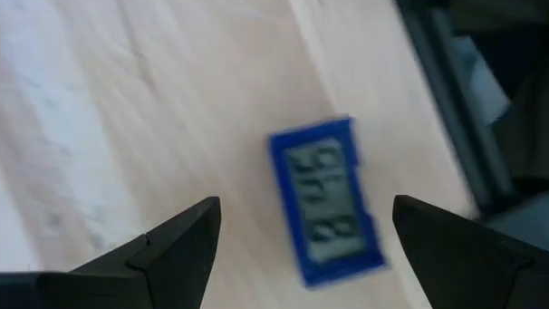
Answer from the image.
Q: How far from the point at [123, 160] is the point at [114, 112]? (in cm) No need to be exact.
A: I get 2 centimetres.
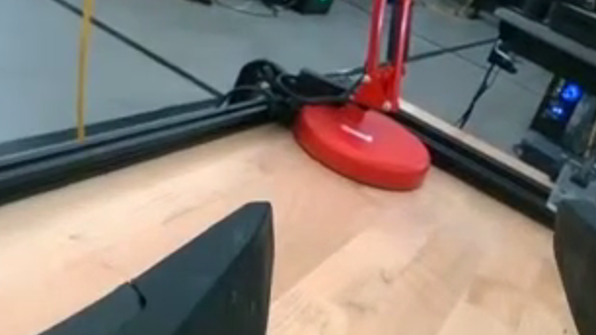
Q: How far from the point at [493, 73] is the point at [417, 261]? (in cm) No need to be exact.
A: I get 91 centimetres.
